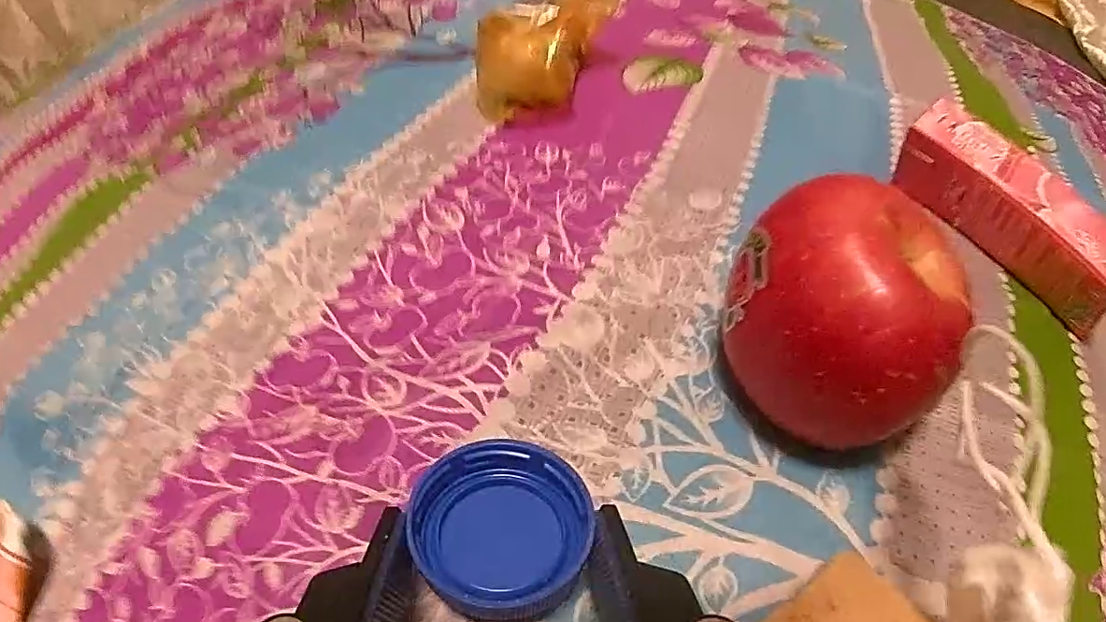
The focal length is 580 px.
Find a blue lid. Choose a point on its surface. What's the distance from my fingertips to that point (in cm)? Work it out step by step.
Where the fingertips would meet: pixel (505, 534), depth ≈ 12.9 cm
Blue lid: pixel (502, 513), depth ≈ 12.9 cm
Forward = object depth − fingertip depth = 12.9 − 12.9 = 0.0 cm
Right of the fingertips ≈ -0.1 cm
Down from the fingertips ≈ -0.5 cm
Distance = √(forward² + right² + down²) = √(0.0² + (-0.1)² + (-0.5)²) = 0.5 cm
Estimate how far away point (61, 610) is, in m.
0.13
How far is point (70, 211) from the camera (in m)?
0.26
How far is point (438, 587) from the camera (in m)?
0.12
